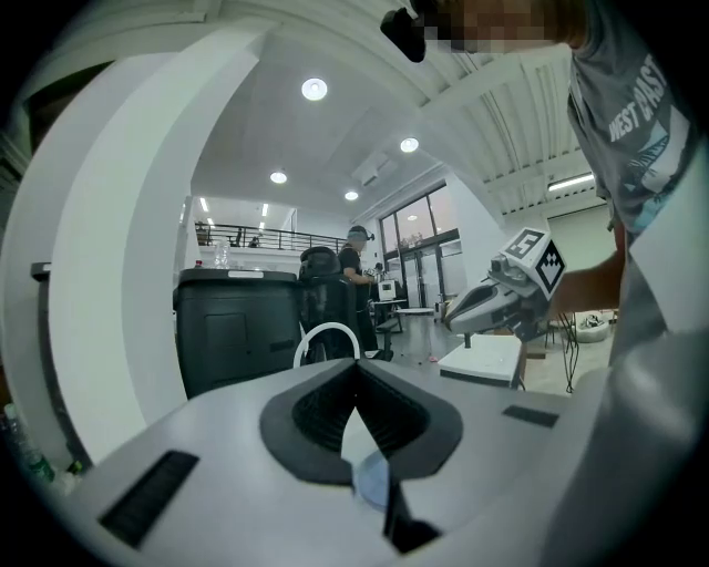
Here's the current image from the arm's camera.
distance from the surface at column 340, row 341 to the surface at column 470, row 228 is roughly 4811 mm
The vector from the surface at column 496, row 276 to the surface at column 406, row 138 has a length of 4980 mm.
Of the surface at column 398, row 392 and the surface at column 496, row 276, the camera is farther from the surface at column 496, row 276.
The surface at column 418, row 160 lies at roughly 4188 mm from the camera.
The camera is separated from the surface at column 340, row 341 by 902 mm.
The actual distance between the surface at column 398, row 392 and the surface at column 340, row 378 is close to 35 mm.
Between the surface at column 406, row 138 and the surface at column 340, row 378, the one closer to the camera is the surface at column 340, row 378.
